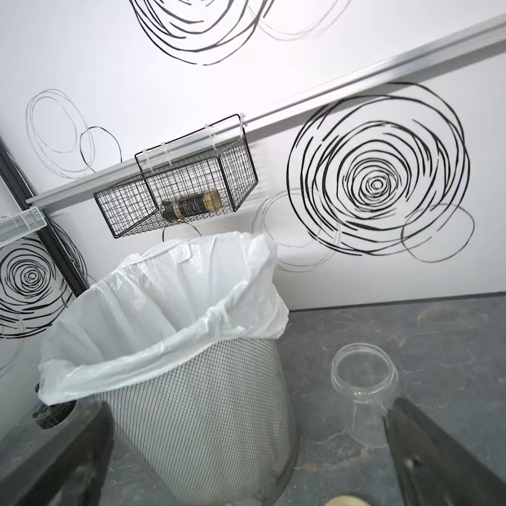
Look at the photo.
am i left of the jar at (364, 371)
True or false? true
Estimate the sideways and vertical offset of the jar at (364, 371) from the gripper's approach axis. right: 158 mm, down: 232 mm
